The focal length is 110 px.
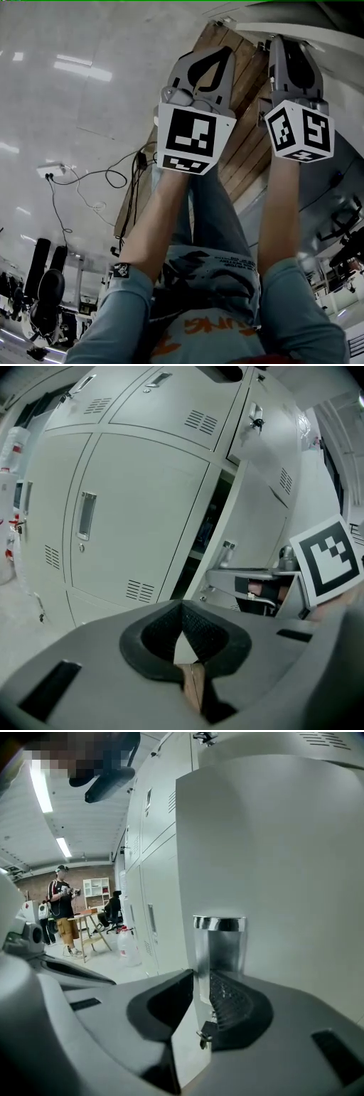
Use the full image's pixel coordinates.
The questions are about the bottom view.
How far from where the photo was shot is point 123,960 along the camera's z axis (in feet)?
4.219

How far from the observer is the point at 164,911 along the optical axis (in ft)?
0.910

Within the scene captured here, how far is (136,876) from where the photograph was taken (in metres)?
0.425

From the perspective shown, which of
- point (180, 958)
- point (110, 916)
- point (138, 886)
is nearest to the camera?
point (180, 958)

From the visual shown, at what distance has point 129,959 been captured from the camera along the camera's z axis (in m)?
1.276

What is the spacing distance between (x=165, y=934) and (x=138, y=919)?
0.249m

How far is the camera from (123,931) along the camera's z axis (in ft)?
4.194

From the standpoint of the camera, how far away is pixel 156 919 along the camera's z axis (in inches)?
12.99

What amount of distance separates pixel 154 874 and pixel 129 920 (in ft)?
5.056

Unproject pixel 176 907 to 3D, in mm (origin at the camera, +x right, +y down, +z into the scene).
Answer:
(-12, -14, 229)

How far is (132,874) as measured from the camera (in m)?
0.469

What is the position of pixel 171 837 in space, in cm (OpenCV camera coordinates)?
(-2.7, -16.3, 20.4)

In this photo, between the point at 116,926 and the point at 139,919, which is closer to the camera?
the point at 139,919

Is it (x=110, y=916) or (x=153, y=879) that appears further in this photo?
(x=110, y=916)

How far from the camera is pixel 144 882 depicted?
363 millimetres

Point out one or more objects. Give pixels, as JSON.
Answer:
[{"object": "locker door", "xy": [292, 873]}, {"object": "person", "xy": [63, 906]}]

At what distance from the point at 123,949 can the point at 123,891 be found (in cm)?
90.3

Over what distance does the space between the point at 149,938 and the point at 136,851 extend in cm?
35.5
